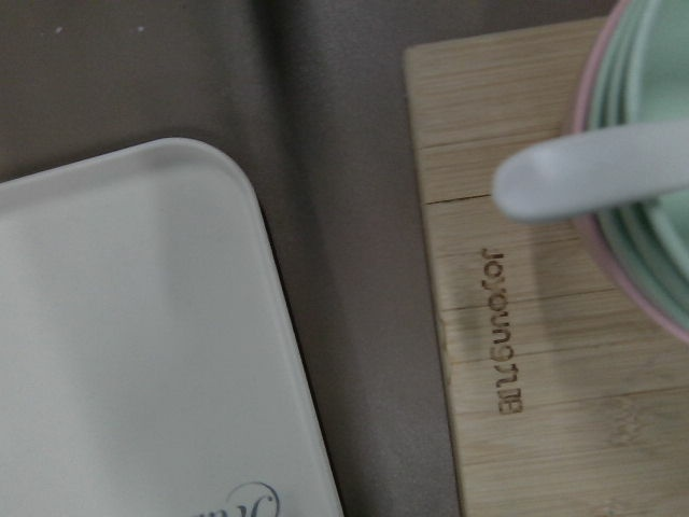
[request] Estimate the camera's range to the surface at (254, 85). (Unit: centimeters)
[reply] Its depth is about 21.8 cm.
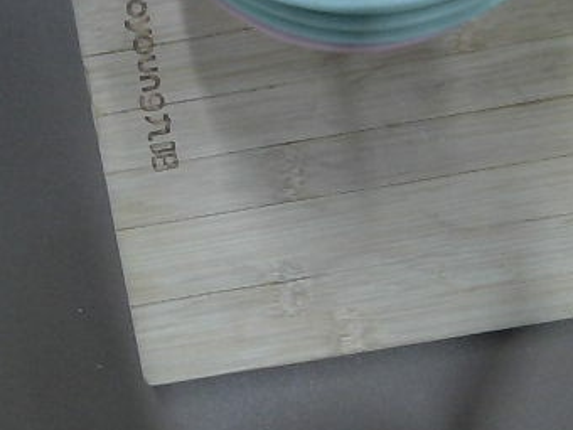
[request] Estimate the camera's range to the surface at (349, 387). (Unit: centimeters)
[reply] Its depth is about 32.9 cm.
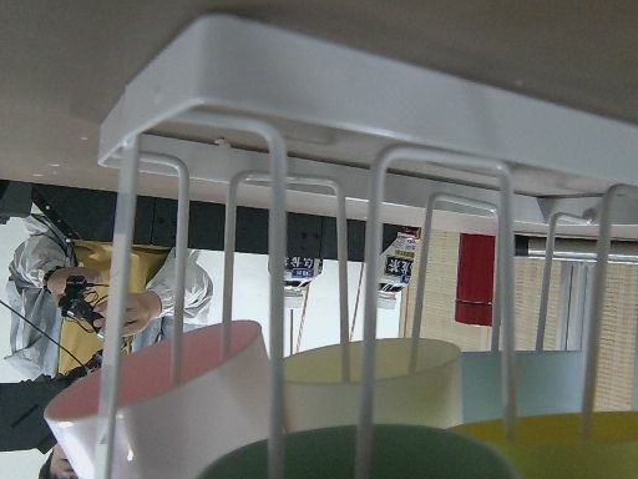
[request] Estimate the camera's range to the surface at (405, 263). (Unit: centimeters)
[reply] Its depth is about 81.2 cm.
